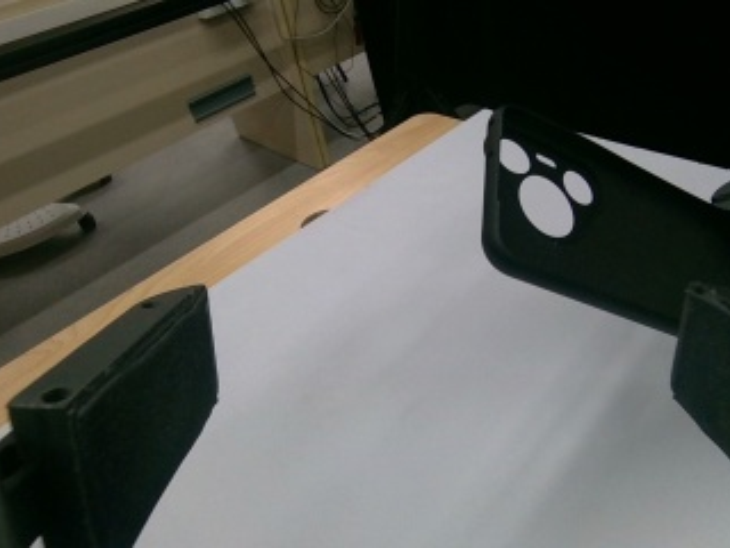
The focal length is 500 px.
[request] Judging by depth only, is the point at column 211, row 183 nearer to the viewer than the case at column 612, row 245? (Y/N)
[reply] N.
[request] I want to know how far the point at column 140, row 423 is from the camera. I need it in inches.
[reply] It's 2.8 inches away.
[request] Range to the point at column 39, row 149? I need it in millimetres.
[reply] The camera is 1215 millimetres from the point at column 39, row 149.
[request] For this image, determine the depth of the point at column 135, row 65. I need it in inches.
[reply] About 49.8 inches.
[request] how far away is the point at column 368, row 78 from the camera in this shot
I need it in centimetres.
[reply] Its depth is about 210.5 centimetres.
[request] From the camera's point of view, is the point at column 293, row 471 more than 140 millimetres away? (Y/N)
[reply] Y.
